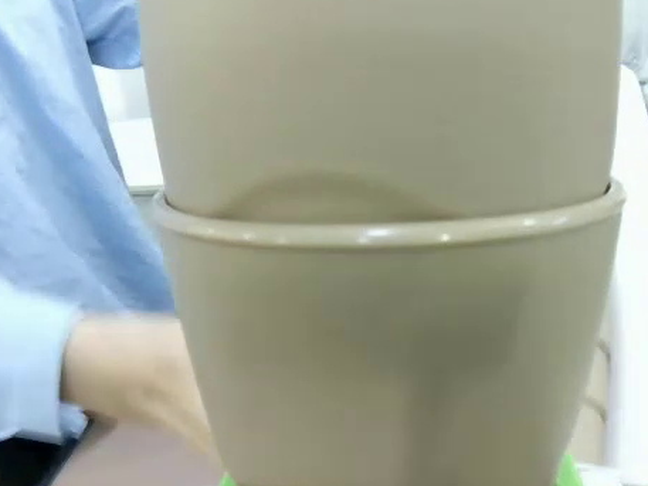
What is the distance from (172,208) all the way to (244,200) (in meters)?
0.01

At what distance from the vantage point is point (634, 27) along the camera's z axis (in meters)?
2.26

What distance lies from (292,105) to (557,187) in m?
0.03

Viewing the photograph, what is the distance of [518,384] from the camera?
66mm

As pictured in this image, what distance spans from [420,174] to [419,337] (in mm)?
20

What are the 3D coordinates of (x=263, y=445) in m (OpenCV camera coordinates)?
(-0.010, 0.031, 0.075)

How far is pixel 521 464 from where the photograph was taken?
74 mm

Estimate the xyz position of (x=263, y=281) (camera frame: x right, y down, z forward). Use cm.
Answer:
(-0.7, 0.5, 6.3)

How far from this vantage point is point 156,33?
0.202ft

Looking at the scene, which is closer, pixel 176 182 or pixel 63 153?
pixel 176 182

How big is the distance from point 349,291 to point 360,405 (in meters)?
0.02

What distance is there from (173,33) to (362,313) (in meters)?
0.04

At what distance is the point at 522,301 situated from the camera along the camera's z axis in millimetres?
61

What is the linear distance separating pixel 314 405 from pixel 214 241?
0.03 meters

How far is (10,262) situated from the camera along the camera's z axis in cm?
41.9

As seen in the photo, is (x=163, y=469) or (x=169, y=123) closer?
(x=169, y=123)

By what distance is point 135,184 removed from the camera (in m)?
1.19

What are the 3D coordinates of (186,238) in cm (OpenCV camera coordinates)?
(-1.8, -0.1, 6.6)

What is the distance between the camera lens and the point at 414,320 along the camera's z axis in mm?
61

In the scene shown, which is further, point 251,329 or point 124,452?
point 124,452

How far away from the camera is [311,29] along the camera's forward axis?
0.173 ft
